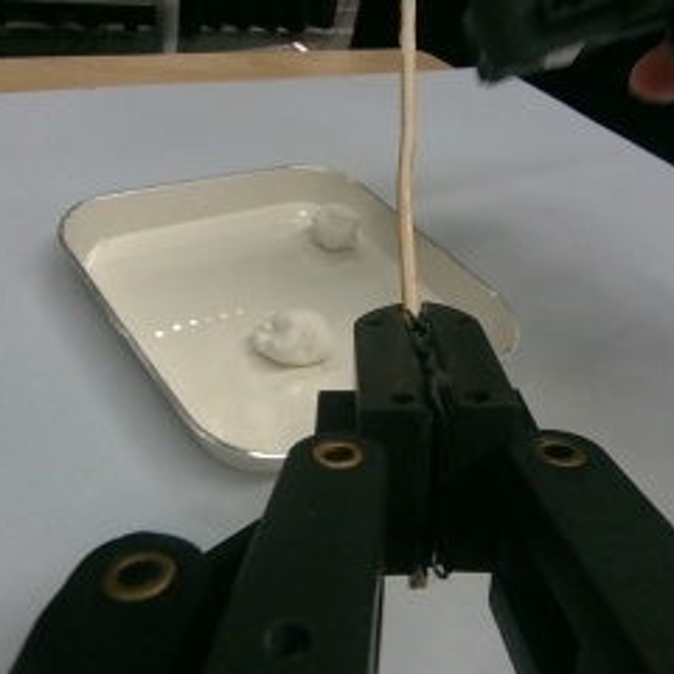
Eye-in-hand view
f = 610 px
Operator: From the tray located at (197, 256), how far is the white blob located at (293, 335)?
a. 204 millimetres b. 120 millimetres c. 348 millimetres d. 70 millimetres
Robot: d
Operator: teleop here, will the white blob located at (293, 335) fit between the pads at 8 millimetres open?
a. No b. Yes
Robot: a
Operator: What length does the white blob located at (293, 335) have?
a. 19 millimetres b. 7 millimetres c. 12 millimetres d. 31 millimetres
Robot: d
Operator: Which of these is closer to the viewer: the tray located at (197, 256) or the white blob located at (293, 335)?
a. the white blob b. the tray
Robot: a
